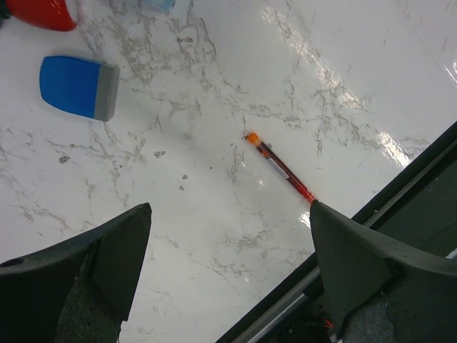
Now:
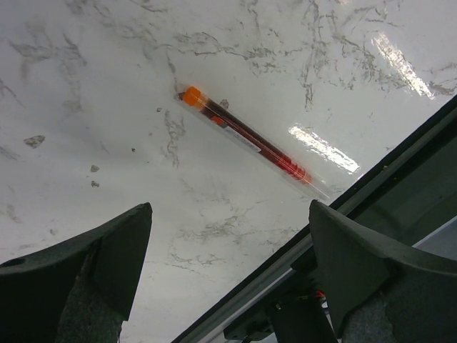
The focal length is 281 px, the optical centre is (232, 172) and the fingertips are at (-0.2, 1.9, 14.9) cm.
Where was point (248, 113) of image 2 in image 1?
[282, 153]
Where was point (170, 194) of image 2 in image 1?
[224, 204]
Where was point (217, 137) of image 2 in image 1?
[261, 166]
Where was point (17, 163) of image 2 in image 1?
[144, 166]
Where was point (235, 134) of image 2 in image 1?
[274, 164]
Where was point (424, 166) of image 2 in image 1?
[404, 211]
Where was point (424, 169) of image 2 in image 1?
[404, 213]
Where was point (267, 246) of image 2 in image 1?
[285, 264]
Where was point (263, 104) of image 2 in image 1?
[292, 149]
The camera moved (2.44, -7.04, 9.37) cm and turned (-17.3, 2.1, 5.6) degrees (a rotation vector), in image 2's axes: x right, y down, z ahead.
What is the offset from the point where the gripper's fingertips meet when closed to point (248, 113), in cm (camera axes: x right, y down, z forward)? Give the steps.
Match in image 1: (282, 153)
Lens distortion: small
With the camera's turn undone = (282, 153) rotated by (17.3, -2.1, -5.6) degrees = (268, 59)
Disparity in y = 59 - 113 = -54 px
Pixels from centre = 59 - 172 = -113 px
Depth = (focal length * move down - pixels from centre * move ahead) / disparity = (281 * (-7.04) - (-113) * 9.37) / (-54) = (-1978.24 - (-1058.81)) / (-54) = -919.43 / (-54) = 17.0 cm
Right of the camera = (x - centre x) * depth / focal length = (248 - 232) * 17.0 / 281 = 1.0 cm
Down from the camera = (y - centre y) * depth / focal length = (113 - 172) * 17.0 / 281 = -3.6 cm
From the fingertips = (right, down, depth) - fingertips = (1.0, -3.6, 17.0) - (-0.2, 1.9, 14.9) = (1.2, -5.5, 2.1) cm
Is that point where the fingertips would close? no
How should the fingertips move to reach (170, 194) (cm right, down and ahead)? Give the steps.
Match in image 1: (224, 204)
Lens distortion: small
With the camera's turn undone = (224, 204) rotated by (17.3, -2.1, -5.6) degrees = (212, 120)
Disparity in y = 120 - 194 = -74 px
Pixels from centre = 120 - 172 = -52 px
Depth = (focal length * move down - pixels from centre * move ahead) / disparity = (281 * (-7.04) - (-52) * 9.37) / (-74) = (-1978.24 - (-487.24)) / (-74) = -1491 / (-74) = 20.1 cm
Right of the camera = (x - centre x) * depth / focal length = (170 - 232) * 20.1 / 281 = -4.4 cm
Down from the camera = (y - centre y) * depth / focal length = (194 - 172) * 20.1 / 281 = 1.6 cm
From the fingertips = (right, down, depth) - fingertips = (-4.4, 1.6, 20.1) - (-0.2, 1.9, 14.9) = (-4.2, -0.3, 5.2) cm
Is that point where the fingertips would close? no
